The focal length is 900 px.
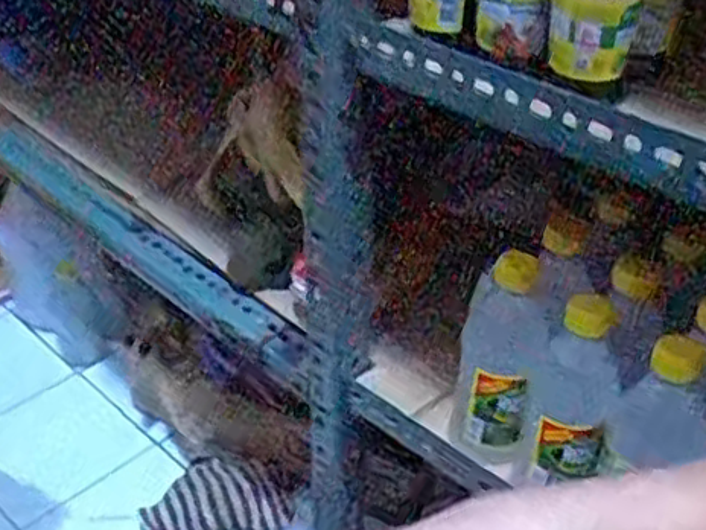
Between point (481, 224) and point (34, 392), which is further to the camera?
point (34, 392)

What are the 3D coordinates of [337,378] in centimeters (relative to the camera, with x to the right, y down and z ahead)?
(-1.4, 10.0, 79.6)

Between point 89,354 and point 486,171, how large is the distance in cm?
93.2

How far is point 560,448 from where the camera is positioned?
2.035 ft

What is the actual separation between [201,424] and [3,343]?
408mm

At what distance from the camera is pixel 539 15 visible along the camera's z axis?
18.95 inches

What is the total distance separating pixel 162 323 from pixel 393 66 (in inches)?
28.75

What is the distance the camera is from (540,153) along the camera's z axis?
50.8cm

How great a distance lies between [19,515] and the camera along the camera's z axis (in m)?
1.162

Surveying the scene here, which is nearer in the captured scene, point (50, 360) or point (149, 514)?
point (149, 514)

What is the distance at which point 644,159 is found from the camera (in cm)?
45.8

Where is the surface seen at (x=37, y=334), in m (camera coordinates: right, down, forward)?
(-0.484, 0.106, 1.405)

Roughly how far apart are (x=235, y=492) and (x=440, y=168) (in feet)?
2.265

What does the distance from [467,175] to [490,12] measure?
110 mm

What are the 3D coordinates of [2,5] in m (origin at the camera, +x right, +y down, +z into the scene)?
(-0.364, -0.270, 0.953)

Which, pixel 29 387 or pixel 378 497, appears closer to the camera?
pixel 378 497

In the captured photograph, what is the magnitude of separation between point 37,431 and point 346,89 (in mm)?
867

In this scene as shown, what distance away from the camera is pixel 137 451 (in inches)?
48.65

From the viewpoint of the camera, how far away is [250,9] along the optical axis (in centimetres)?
65.7

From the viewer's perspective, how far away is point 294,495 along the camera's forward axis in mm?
1148

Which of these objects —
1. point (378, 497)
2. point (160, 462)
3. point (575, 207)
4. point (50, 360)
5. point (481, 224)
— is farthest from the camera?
point (50, 360)

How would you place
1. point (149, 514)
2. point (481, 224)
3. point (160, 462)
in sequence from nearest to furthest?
1. point (481, 224)
2. point (149, 514)
3. point (160, 462)

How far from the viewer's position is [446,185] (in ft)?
1.952
